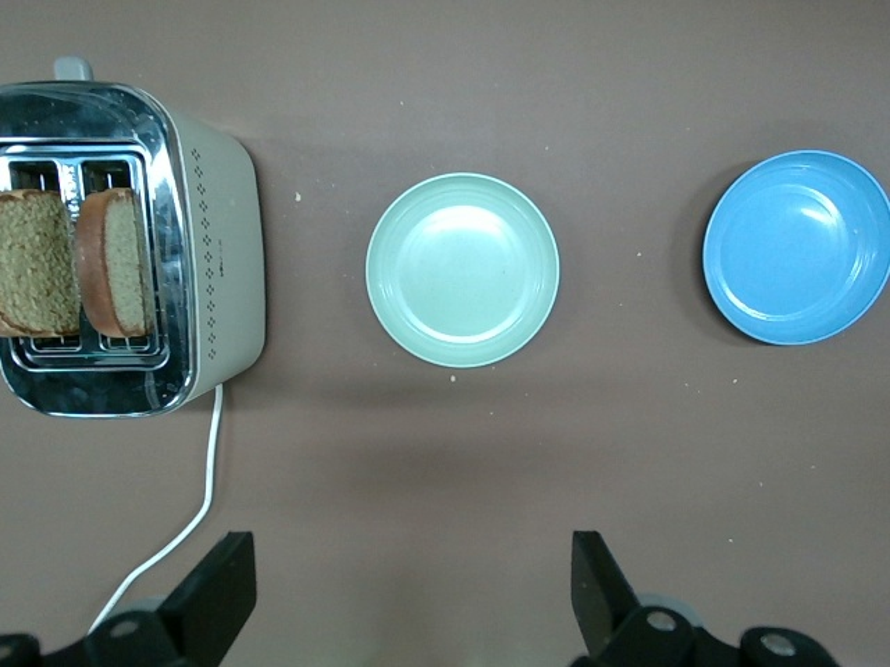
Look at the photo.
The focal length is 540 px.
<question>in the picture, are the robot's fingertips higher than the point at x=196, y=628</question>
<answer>Yes.</answer>
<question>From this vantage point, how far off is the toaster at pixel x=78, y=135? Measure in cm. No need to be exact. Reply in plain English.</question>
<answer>About 38 centimetres.</answer>
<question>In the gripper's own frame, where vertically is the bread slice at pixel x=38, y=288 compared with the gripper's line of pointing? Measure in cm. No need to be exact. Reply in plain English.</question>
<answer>Looks like 8 centimetres up.</answer>
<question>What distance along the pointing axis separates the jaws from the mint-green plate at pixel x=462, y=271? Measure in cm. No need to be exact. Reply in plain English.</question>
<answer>42 centimetres from the fingertips.</answer>
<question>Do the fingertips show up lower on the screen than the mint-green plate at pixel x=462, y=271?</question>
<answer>Yes.</answer>
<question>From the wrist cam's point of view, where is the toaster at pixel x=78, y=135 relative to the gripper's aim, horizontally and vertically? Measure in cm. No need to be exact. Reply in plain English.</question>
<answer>25 centimetres left and 19 centimetres up in the gripper's own frame.</answer>
